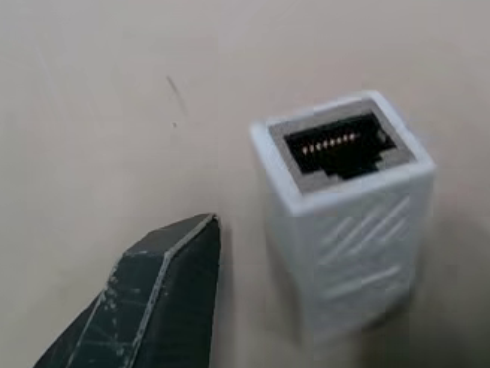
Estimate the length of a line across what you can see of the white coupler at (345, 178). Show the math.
Physical size ≈ 3.6 cm
Endpoints: (324, 103), (384, 314)
Apparent size = √((384 − 324)² + (314 − 103)²) = 219 px
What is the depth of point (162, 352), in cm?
6.7
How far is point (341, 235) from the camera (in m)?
0.084
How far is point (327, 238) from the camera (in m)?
0.083
